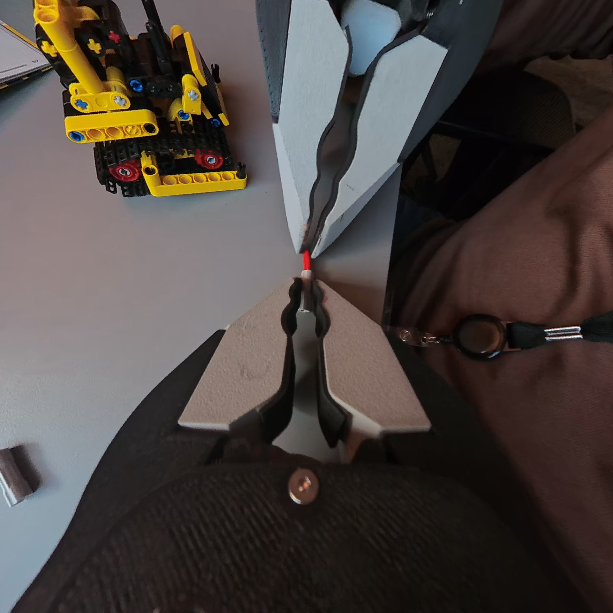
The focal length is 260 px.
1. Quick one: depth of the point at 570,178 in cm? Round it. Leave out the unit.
17
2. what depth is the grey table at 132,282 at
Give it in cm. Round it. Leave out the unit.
14
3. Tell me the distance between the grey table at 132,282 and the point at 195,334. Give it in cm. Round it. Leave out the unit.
5
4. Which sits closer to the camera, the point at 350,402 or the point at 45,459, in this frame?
point at 350,402
